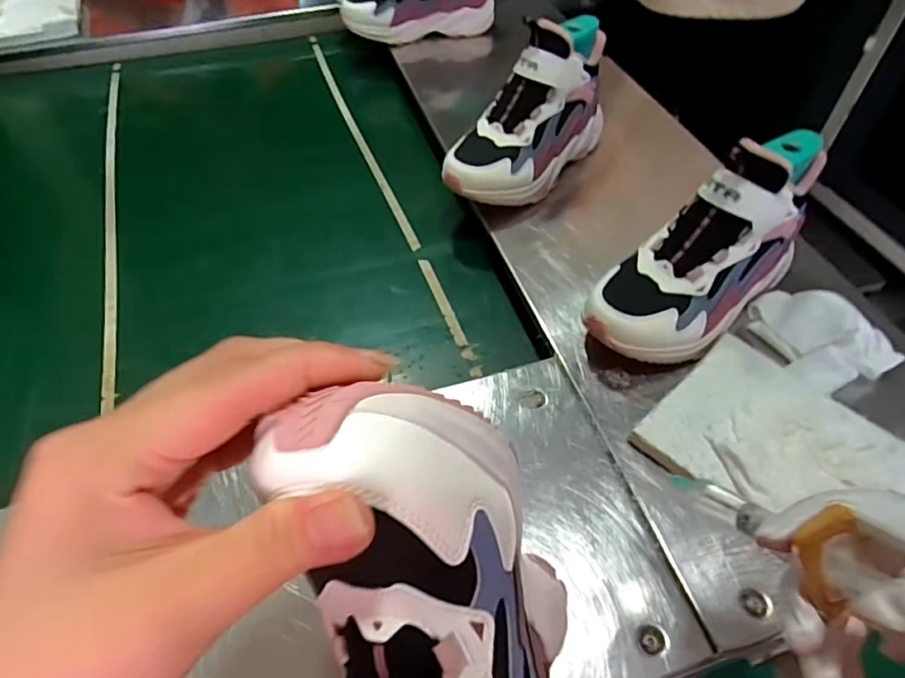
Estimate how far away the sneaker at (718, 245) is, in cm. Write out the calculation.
Opposite edges: (822, 137), (611, 349)
True size across the line of sight ≈ 24.3 cm
Size in the image = sqrt((822 - 611)^2 + (349 - 137)^2) = 299 px
Focal length ≈ 550 px
Distance from the camera = focal length * true size / size in the image = 550 * 24.3 / 299 = 44.7 cm
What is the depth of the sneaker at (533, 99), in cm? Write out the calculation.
Opposite edges: (595, 17), (481, 203)
True size across the line of sight ≈ 22.8 cm
Size in the image = sqrt((595 - 481)^2 + (203 - 17)^2) = 218 px
Distance from the camera = focal length * true size / size in the image = 550 * 22.8 / 218 = 57.5 cm
